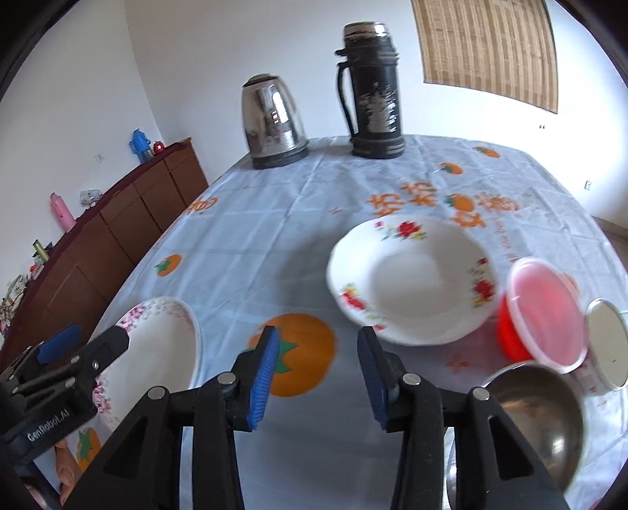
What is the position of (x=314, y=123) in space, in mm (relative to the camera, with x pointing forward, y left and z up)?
(1635, 13, 1145)

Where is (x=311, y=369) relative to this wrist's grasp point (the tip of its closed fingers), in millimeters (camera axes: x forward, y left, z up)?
(74, 6, -52)

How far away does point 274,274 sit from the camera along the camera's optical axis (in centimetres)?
29.6

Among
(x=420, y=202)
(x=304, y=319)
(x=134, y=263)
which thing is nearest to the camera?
(x=304, y=319)

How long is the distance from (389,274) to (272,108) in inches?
18.80

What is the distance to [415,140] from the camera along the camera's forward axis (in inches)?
22.65

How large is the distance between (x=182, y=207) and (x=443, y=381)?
96.54 inches

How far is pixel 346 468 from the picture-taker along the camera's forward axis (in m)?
0.137

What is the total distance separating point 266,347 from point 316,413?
0.115m

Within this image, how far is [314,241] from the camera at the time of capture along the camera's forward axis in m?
0.326

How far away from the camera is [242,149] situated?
195.5 centimetres

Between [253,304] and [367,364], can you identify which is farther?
[253,304]

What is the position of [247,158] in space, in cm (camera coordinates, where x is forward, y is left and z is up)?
(67.7, 21.5, 35.0)

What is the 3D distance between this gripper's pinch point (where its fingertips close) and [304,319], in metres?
0.115

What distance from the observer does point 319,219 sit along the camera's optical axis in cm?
35.9

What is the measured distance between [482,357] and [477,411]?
16.0 centimetres

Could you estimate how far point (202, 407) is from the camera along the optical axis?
6.0 cm

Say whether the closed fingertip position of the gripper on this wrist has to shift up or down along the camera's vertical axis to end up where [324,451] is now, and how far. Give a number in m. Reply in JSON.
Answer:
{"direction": "down", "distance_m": 0.106}

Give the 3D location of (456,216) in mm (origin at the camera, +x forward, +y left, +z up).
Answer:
(313, -210, 81)

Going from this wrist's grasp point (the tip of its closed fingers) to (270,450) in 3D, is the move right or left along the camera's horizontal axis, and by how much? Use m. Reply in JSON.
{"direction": "left", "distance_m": 0.039}

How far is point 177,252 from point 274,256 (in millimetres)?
199

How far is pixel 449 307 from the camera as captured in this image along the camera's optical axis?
218 millimetres

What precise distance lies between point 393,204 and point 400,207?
0.042 feet

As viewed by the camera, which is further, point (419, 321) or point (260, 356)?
point (419, 321)

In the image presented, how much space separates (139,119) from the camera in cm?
162.0

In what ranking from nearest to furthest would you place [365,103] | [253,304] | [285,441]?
[285,441] < [253,304] < [365,103]
